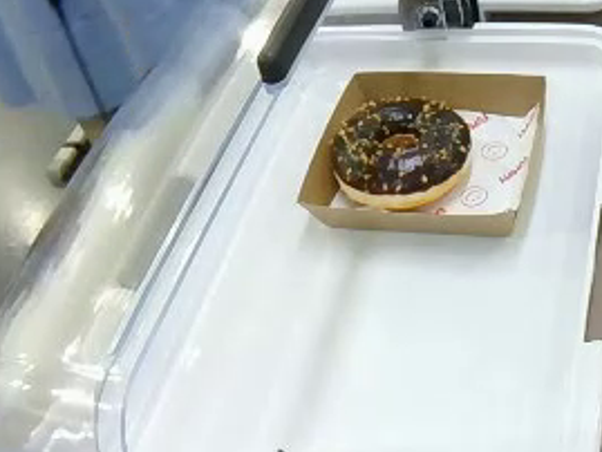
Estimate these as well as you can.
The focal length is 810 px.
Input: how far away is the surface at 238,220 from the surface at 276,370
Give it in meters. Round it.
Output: roughly 0.13 meters
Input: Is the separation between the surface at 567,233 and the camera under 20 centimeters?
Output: nope
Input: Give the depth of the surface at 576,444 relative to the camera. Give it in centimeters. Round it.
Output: roughly 36 centimeters
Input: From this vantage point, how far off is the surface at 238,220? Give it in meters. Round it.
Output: roughly 0.56 meters
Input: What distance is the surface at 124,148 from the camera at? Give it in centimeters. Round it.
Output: roughly 36 centimeters
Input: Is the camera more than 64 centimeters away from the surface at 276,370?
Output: nope
